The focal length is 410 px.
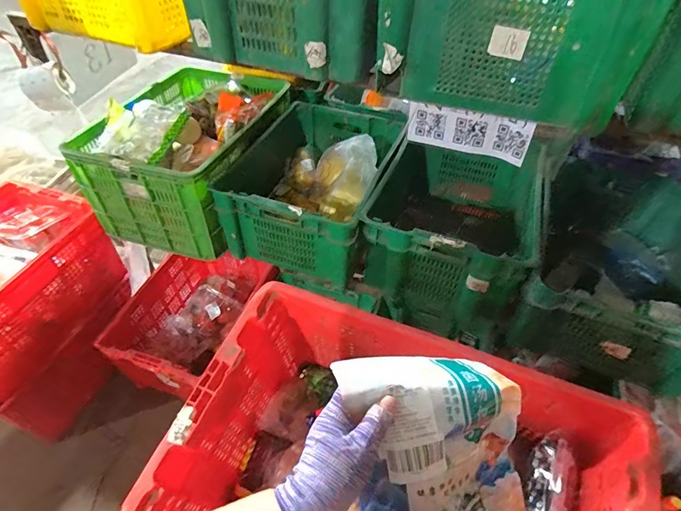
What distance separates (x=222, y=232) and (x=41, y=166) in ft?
4.53

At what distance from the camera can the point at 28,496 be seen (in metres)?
1.40

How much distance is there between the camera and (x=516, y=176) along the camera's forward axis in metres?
1.25

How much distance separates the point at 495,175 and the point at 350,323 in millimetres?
864

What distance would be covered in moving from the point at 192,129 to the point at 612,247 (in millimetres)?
1226

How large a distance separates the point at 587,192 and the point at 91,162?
1.38m

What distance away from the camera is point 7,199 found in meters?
1.35

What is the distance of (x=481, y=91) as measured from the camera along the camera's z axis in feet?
2.16

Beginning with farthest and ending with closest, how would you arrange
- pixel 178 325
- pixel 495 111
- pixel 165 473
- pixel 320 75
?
pixel 178 325 > pixel 320 75 > pixel 495 111 > pixel 165 473

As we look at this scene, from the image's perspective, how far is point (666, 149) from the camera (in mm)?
1185

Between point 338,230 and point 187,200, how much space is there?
1.330ft

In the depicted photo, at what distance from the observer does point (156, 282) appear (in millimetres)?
1496

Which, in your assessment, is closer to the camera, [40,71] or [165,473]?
[165,473]

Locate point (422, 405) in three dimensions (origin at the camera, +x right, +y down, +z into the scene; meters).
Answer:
(0.077, 0.140, 0.383)

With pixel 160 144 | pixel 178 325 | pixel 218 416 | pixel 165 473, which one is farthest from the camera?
pixel 178 325

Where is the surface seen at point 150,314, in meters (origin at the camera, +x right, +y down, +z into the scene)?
(-0.694, 0.216, 1.504)

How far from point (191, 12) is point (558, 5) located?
2.178 ft

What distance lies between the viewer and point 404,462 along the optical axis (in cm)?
38.0

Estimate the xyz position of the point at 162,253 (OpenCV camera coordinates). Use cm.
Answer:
(-88.4, -0.9, 204.1)

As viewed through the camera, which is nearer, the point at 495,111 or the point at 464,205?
the point at 495,111

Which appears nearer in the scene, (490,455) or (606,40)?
(490,455)

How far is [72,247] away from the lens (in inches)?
48.47

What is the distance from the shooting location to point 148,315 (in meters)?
1.50
